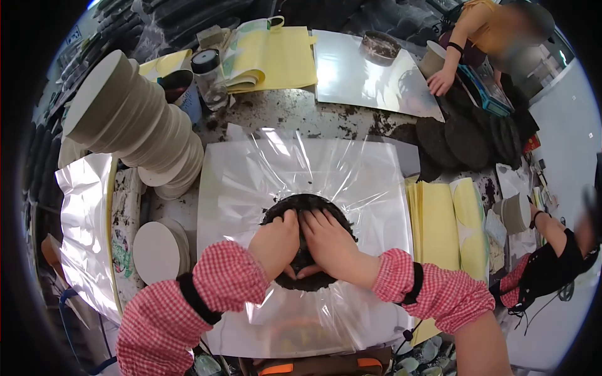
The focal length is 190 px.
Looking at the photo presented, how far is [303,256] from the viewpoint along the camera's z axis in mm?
368

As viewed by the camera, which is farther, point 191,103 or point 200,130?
point 200,130

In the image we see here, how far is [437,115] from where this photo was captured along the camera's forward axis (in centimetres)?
57.4

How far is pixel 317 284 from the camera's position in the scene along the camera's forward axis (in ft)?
1.019

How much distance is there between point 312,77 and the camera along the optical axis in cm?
54.1

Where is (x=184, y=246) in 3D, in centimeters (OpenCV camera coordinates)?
(-29.9, 11.5, 35.7)

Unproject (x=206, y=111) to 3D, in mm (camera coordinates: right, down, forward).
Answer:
(-331, -257, 478)

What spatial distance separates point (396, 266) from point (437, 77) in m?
0.713

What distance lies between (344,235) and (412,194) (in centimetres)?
25.1

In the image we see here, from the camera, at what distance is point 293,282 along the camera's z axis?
0.314m

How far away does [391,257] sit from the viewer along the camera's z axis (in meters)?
0.284

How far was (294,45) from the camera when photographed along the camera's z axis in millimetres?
585

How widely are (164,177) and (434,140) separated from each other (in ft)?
2.436

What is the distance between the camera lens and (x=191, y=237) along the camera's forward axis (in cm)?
38.4

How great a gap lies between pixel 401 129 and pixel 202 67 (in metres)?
0.595

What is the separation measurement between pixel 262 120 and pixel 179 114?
9.39 inches

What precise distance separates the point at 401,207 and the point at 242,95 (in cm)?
55.9

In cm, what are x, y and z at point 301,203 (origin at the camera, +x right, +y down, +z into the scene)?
(-2.6, 1.3, 36.1)

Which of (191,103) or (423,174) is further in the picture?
(423,174)

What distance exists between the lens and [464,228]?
46.7cm
